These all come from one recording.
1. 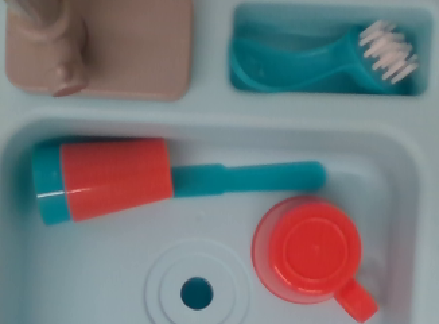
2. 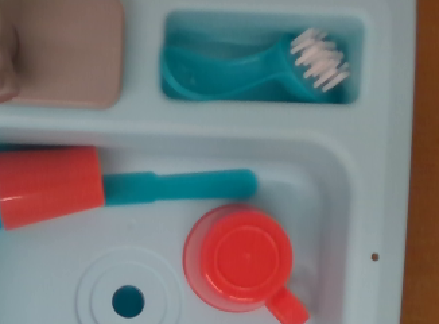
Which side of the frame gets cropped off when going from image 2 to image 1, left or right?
Right

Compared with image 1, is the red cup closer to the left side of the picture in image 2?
Yes

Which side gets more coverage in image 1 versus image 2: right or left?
Left

